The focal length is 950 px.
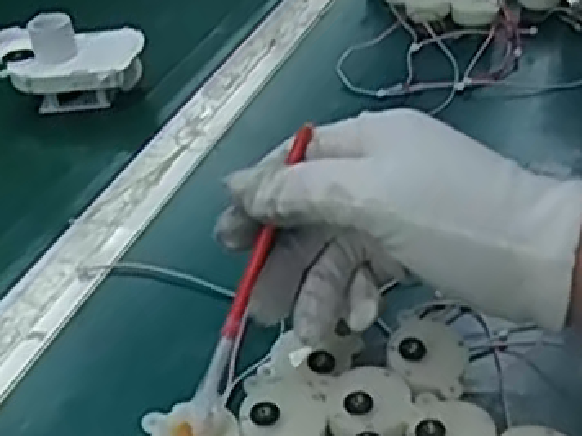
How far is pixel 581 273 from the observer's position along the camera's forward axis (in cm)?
31.1

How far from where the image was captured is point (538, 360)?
400 millimetres

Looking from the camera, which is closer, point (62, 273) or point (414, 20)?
point (62, 273)

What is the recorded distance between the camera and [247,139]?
568 millimetres

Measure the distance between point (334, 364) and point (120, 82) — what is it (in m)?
0.298

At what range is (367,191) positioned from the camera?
311mm

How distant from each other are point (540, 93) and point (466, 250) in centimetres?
29.5

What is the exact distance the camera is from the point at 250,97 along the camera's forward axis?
608 millimetres

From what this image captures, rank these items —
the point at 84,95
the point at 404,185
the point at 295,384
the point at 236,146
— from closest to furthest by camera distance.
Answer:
the point at 404,185
the point at 295,384
the point at 236,146
the point at 84,95

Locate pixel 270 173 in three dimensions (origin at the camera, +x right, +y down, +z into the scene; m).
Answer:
(-0.007, -0.016, 0.337)

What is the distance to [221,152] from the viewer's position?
22.06 inches

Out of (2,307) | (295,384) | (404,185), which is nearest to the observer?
(404,185)

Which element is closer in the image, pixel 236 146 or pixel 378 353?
pixel 378 353

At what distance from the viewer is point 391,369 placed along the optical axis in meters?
0.365

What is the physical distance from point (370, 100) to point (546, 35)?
14.7cm

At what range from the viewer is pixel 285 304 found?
34.5 cm

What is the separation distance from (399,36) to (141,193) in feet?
0.752

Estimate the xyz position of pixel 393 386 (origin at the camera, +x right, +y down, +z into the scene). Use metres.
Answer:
(0.039, 0.064, 0.358)

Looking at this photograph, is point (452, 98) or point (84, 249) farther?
point (452, 98)

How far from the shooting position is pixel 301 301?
13.52 inches

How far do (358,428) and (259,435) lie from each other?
0.036 m

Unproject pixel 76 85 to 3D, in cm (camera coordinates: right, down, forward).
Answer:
(-13.5, -8.4, 60.6)

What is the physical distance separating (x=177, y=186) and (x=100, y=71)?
0.110m
